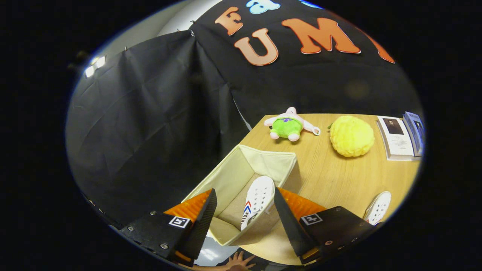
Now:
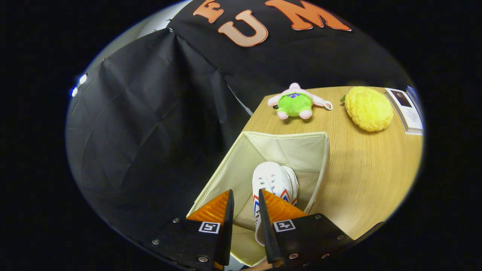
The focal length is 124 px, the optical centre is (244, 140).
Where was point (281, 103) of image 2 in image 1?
[274, 125]
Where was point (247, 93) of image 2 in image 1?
[250, 110]
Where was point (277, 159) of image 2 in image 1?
[261, 170]
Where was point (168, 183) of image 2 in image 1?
[162, 179]
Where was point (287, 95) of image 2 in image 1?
[281, 119]
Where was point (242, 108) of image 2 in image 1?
[243, 122]
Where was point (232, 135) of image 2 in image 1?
[229, 146]
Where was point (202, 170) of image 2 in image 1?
[196, 173]
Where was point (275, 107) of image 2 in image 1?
[270, 127]
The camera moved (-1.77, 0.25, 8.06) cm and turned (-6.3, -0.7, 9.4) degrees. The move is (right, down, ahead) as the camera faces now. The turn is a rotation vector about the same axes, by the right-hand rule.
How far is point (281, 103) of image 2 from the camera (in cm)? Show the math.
Same point in image 1: (274, 125)
Lens distortion: too large to triangulate
Depth ≈ 42.3 cm
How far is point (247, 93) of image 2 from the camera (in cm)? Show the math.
Same point in image 1: (250, 110)
Lens distortion: too large to triangulate
Depth ≈ 95.9 cm
